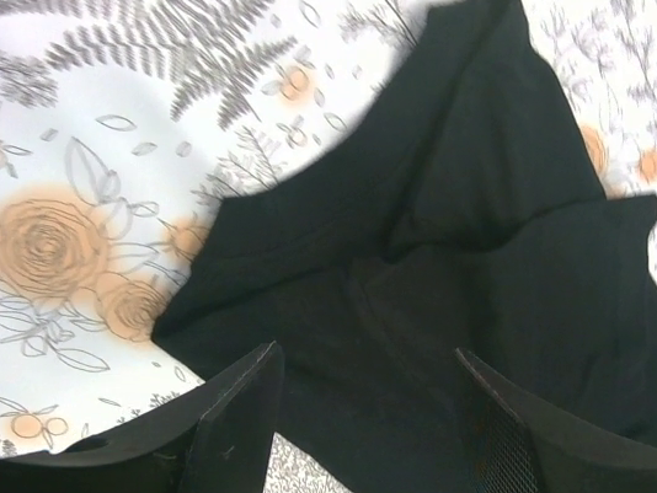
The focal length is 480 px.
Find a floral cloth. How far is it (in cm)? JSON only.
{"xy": [134, 111], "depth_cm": 19.1}
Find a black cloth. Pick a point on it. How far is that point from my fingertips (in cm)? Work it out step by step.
Where the fingertips would meet: at (362, 358), depth: about 14.9 cm
Black cloth: at (457, 224), depth: about 24.3 cm
Ahead = object depth - fingertip depth = 24.3 - 14.9 = 9.4 cm
Right of the fingertips: about 4.7 cm
Down from the fingertips: about -5.6 cm
Distance = sqrt(ahead^2 + right^2 + down^2) = sqrt(9.4^2 + 4.7^2 + (-5.6)^2) = 11.9 cm
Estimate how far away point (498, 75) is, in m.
0.230
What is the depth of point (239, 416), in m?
0.106
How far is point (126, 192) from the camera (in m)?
0.197
